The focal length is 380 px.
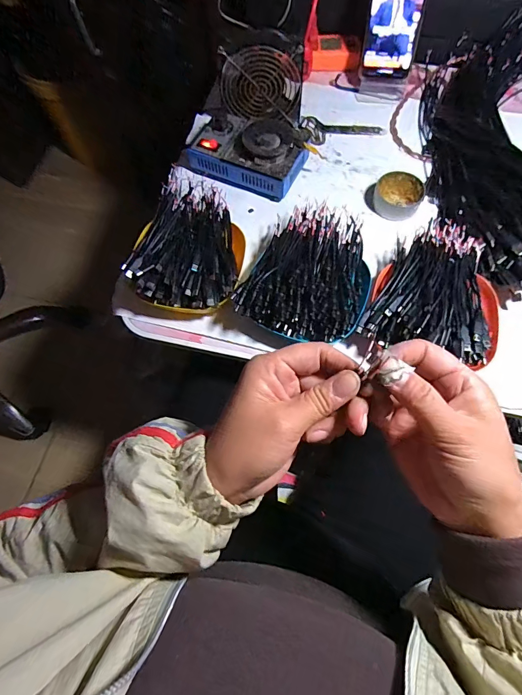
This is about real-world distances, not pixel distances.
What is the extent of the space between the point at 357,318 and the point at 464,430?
21.9cm

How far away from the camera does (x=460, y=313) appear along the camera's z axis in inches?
15.59

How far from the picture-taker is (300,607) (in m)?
0.269

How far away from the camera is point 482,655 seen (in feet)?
0.777

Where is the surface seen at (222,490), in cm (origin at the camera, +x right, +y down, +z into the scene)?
(-2.4, 9.1, 24.3)

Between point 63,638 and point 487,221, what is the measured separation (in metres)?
0.560

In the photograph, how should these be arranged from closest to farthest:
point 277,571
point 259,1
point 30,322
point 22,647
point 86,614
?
point 22,647 < point 86,614 < point 277,571 < point 259,1 < point 30,322

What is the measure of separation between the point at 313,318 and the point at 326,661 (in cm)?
28.7

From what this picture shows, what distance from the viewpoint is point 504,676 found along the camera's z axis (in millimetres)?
224

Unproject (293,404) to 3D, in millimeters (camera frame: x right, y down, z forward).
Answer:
(20, 36, 244)

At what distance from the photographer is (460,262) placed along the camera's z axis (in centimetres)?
42.1

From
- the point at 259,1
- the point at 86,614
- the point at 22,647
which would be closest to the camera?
the point at 22,647

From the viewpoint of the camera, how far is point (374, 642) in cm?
24.4

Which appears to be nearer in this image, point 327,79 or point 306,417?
point 306,417

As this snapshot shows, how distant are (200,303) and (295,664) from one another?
1.079 ft

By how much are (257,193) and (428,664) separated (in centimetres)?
51.9

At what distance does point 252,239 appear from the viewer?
20.15 inches

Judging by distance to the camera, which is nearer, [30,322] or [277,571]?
[277,571]

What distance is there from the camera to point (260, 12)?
26.84 inches

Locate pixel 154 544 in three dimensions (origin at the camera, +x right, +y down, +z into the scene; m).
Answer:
(-0.065, 0.120, 0.233)

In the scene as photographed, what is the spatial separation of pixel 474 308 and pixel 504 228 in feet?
0.442

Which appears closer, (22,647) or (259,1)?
(22,647)

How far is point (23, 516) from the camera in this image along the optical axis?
30.9 centimetres
